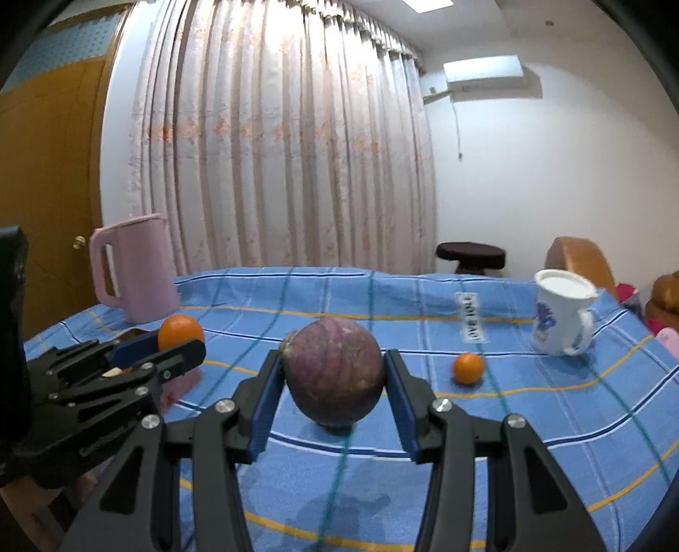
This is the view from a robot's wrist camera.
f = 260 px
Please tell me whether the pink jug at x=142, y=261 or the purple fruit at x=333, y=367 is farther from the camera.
pink jug
